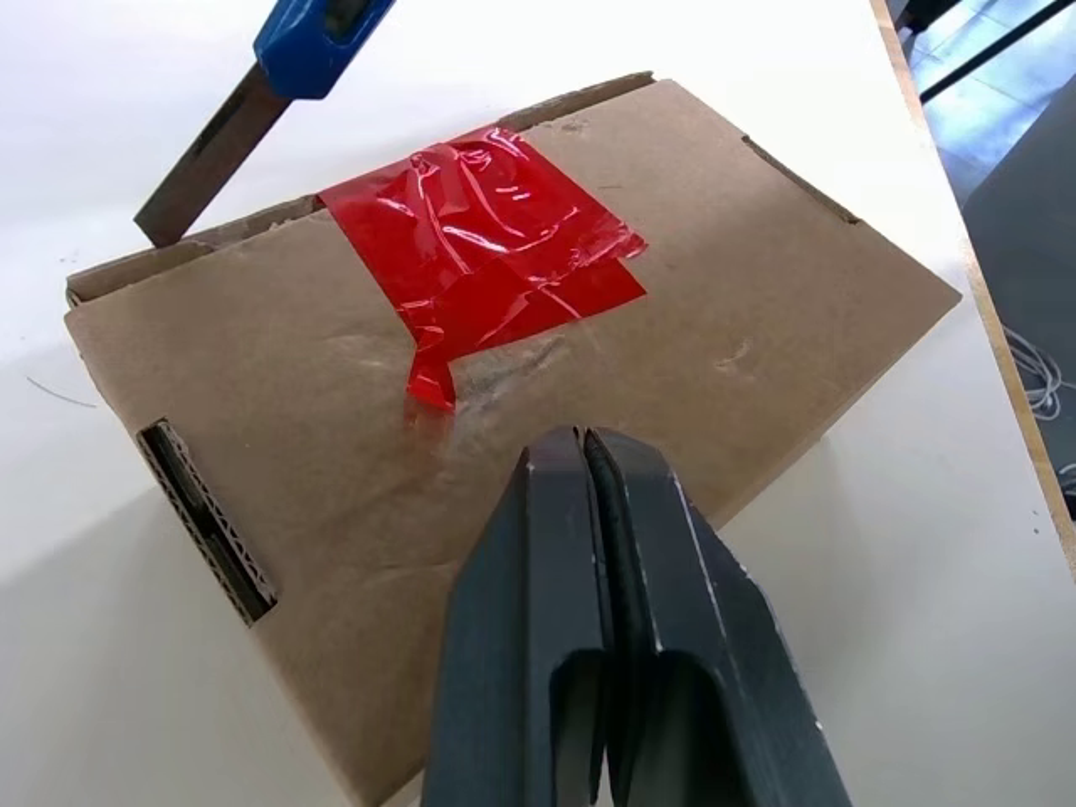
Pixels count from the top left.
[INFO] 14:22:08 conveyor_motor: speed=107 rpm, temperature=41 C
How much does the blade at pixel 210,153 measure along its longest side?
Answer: About 1.5 in.
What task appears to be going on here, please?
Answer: Possibly cutting open a taped cardboard box.
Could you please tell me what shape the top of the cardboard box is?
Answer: The top of the cardboard box is rectangular.
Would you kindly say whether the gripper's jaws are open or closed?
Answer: Closed, or very nearly so.
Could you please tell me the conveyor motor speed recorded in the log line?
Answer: The recorded conveyor motor speed is 107 rpm.
